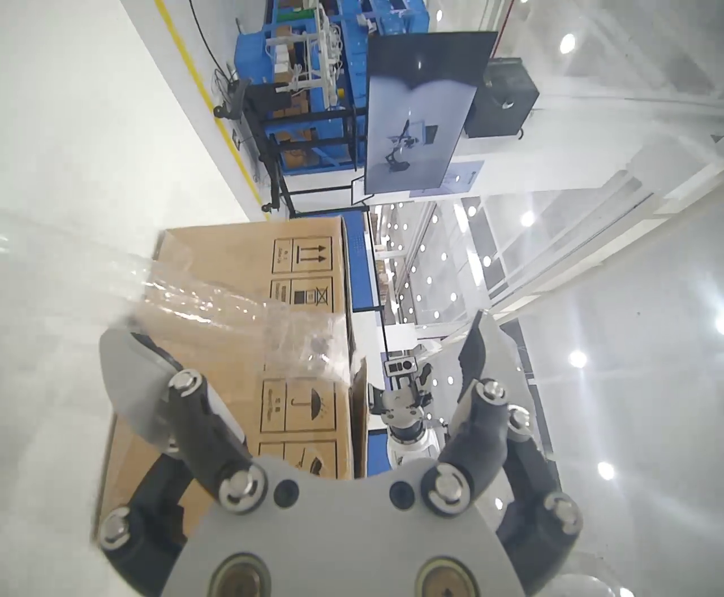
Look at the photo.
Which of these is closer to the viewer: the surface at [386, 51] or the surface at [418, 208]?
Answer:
The surface at [386, 51].
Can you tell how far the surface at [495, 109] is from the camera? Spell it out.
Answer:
Two hundred seventy-six centimetres.
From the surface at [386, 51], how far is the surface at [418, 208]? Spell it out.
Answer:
Four hundred twenty-two centimetres.
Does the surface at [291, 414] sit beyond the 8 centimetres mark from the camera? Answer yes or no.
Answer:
Yes.
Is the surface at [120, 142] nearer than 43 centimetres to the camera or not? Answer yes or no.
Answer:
Yes.
